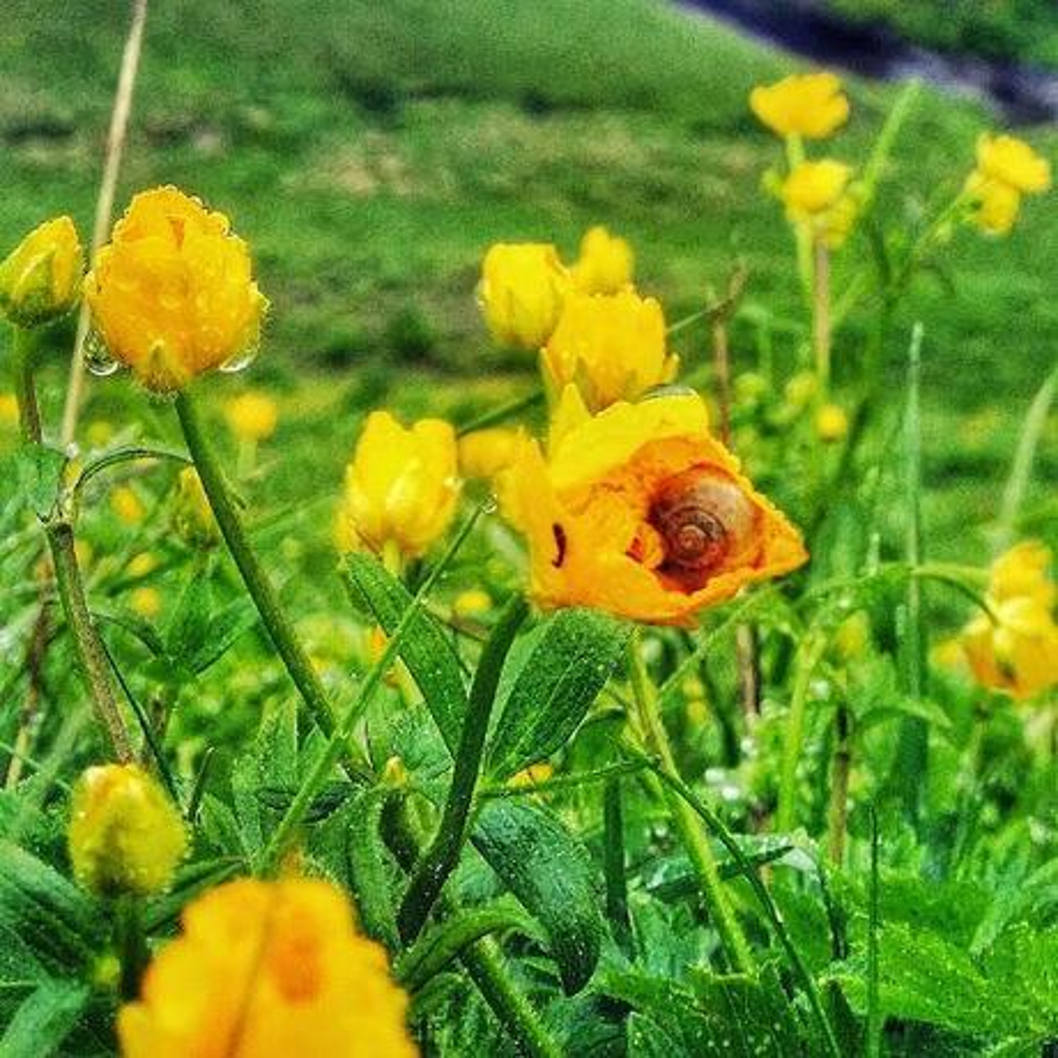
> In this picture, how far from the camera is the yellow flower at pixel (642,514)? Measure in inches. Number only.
13.6
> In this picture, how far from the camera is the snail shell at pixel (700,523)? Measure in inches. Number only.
13.6
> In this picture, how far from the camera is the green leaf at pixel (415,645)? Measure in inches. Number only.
14.4
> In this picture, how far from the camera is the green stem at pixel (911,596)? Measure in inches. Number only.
23.9
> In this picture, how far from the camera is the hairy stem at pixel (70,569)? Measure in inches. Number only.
14.8
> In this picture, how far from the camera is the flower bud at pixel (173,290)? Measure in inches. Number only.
14.5
